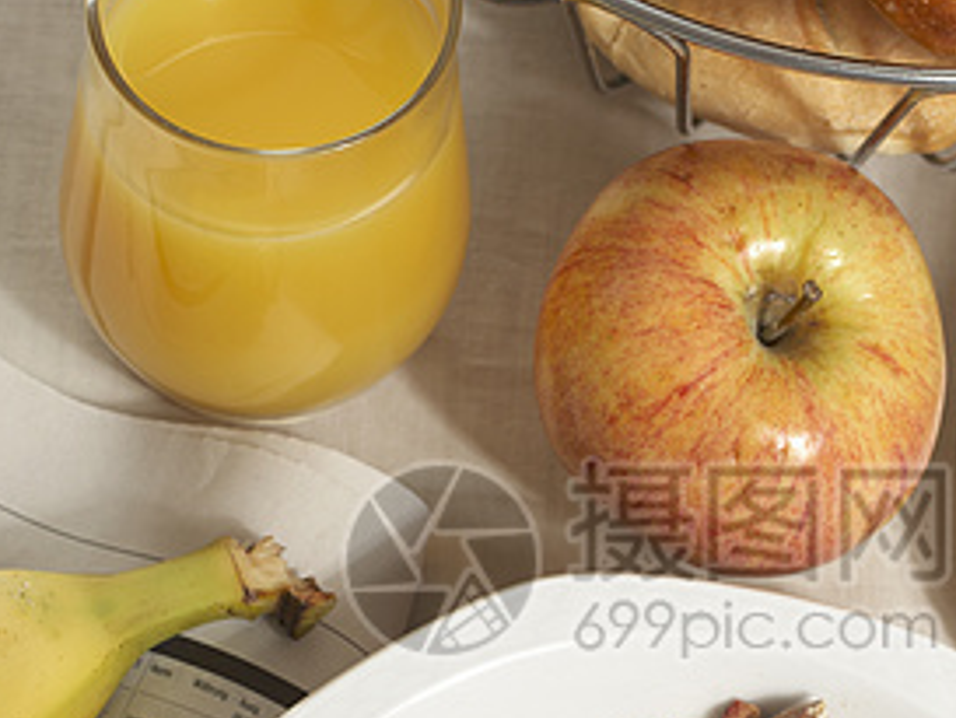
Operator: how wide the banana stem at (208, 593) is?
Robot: 1.2 centimetres
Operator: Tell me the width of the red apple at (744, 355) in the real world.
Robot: 7.4 centimetres
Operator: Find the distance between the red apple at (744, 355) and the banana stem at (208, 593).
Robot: 10.4 centimetres
